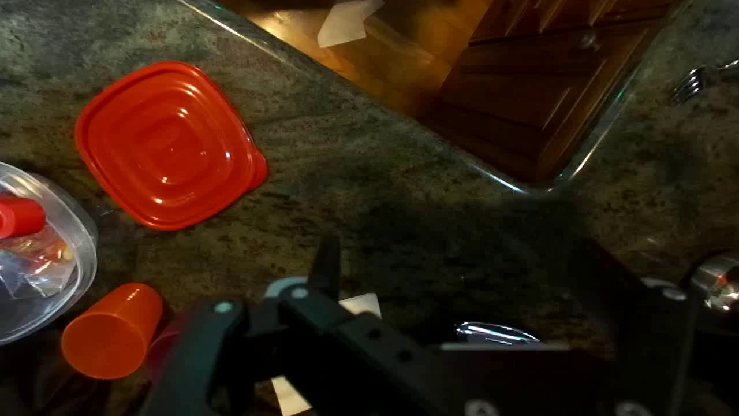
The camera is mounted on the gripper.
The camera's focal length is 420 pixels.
Prompt: Are the camera and the orange cup at (113, 333) separated by more than 660 millimetres?
Response: Nope

Prompt: Next: point (292, 303) or point (482, 279), which is closer to the camera?
Response: Point (292, 303)

Prompt: What's the 3D distance point (680, 21) to the orange cup at (113, 333)? Roughly is fine. Spell it out.
Response: Seven hundred twenty-two millimetres

Prompt: What depth would a depth sensor at the camera report for point (569, 308)? Roughly is fine. Spell it out.
Response: Five hundred seventy-nine millimetres

Prompt: Figure out whether point (76, 222) or point (680, 21) is nearer the camera.
Response: Point (76, 222)

